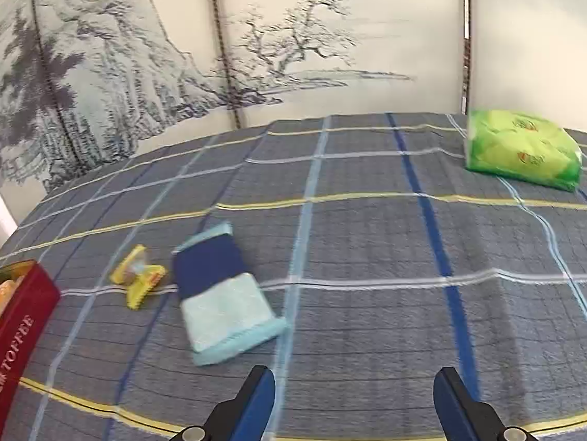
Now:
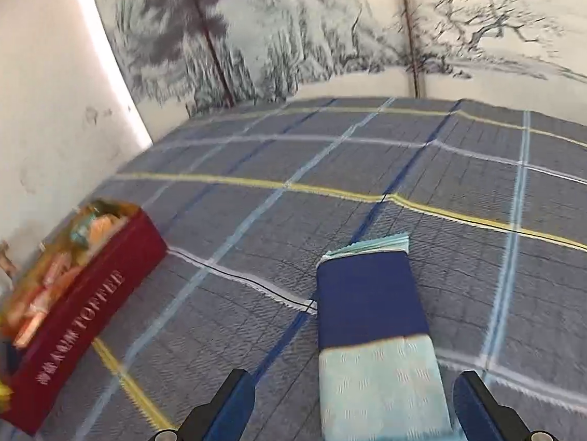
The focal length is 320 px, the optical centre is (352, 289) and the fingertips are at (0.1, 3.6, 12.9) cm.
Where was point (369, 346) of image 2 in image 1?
[211, 290]
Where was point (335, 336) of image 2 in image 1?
[189, 292]
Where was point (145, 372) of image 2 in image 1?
[66, 378]
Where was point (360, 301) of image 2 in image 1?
[201, 267]
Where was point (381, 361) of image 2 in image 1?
[220, 296]
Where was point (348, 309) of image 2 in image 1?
[194, 275]
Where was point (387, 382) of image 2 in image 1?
[226, 306]
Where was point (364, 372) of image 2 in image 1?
[211, 305]
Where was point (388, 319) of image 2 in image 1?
[220, 272]
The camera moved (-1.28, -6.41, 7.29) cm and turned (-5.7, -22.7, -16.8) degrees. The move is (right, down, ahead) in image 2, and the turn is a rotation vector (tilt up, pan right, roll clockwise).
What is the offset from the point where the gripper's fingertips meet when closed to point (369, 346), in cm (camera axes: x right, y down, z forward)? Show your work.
Same point in image 1: (211, 290)
Lens distortion: small
With the camera's turn undone = (211, 290) rotated by (5.7, 22.7, 16.8) degrees = (353, 239)
Disparity in y = 239 - 346 = -107 px
Pixels from centre = 239 - 289 = -50 px
Depth = (focal length · move down - pixels from centre · move ahead) / disparity = (320 · (-6.41) - (-50) · 7.29) / (-107) = (-2051.2 - (-364.5)) / (-107) = -1686.7 / (-107) = 15.8 cm
Right of the camera = (x - centre x) · depth / focal length = (369 - 352) · 15.8 / 320 = 0.8 cm
Down from the camera = (y - centre y) · depth / focal length = (346 - 289) · 15.8 / 320 = 2.8 cm
From the fingertips = (right, down, depth) - fingertips = (0.8, 2.8, 15.8) - (0.1, 3.6, 12.9) = (0.7, -0.8, 2.9) cm
Would closing now pinch that exact spot? no
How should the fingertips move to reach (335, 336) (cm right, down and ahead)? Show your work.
Same point in image 1: (189, 292)
Lens distortion: significant, but it mostly cancels in the depth
With the camera's turn undone = (189, 292) rotated by (5.7, 22.7, 16.8) degrees = (335, 236)
Disparity in y = 236 - 336 = -100 px
Pixels from centre = 236 - 289 = -53 px
Depth = (focal length · move down - pixels from centre · move ahead) / disparity = (320 · (-6.41) - (-53) · 7.29) / (-100) = (-2051.2 - (-386.37)) / (-100) = -1664.83 / (-100) = 16.6 cm
Right of the camera = (x - centre x) · depth / focal length = (335 - 352) · 16.6 / 320 = -0.9 cm
Down from the camera = (y - centre y) · depth / focal length = (336 - 289) · 16.6 / 320 = 2.4 cm
From the fingertips = (right, down, depth) - fingertips = (-0.9, 2.4, 16.6) - (0.1, 3.6, 12.9) = (-1.0, -1.2, 3.7) cm
Would closing now pinch that exact spot? no
